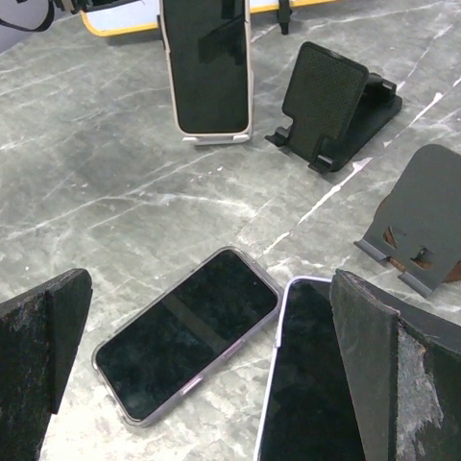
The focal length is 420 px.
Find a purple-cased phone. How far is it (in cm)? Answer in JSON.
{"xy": [140, 423], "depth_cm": 30.1}
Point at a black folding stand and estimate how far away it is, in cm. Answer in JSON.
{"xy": [341, 103], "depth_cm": 35.0}
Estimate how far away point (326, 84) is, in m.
0.354
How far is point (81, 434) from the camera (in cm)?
31.2
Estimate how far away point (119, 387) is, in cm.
31.6
